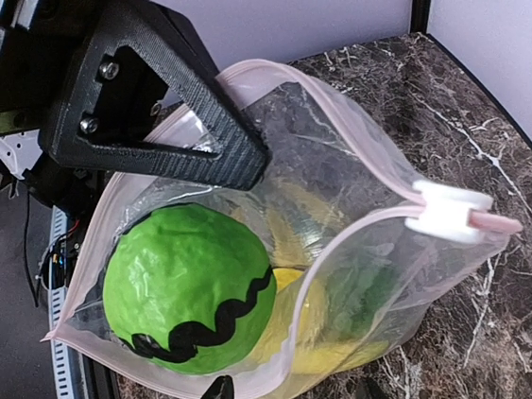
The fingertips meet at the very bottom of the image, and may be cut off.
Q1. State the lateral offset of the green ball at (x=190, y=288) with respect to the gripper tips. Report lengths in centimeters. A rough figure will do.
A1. 4 cm left, more or less.

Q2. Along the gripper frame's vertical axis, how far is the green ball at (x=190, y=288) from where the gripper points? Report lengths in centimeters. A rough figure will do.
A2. Move 2 cm up.

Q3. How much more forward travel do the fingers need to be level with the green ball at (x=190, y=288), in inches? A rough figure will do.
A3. 1 in or so.

